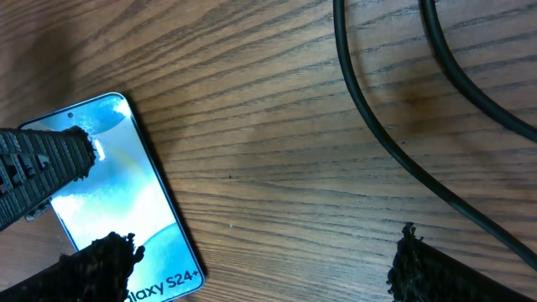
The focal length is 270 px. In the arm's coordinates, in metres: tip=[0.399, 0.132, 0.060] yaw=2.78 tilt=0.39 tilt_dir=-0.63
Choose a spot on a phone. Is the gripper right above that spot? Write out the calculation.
Phone: pixel (118, 201)
Where the gripper would land: (310, 175)
Offset right in the image: about -0.125 m
Offset up in the image: about -0.030 m
Image right, in the arm's axes = (cos(yaw), sin(yaw)) = (cos(2.78), sin(2.78)) = (-0.935, 0.354)
Image up, in the arm's axes = (-sin(yaw), cos(yaw)) = (-0.354, -0.935)
Move = offset right * image right + offset up * image up = -0.125 * (-0.935, 0.354) + (-0.030) * (-0.354, -0.935) = (0.127, -0.016) m
Target = tip + move = (0.399, 0.132) + (0.127, -0.016) = (0.526, 0.116) m
Distance to move = sqrt(0.127^2 + (-0.016)^2) = 0.128 m
Lined up (within 0.02 m)? 0.128 >= 0.02, so no
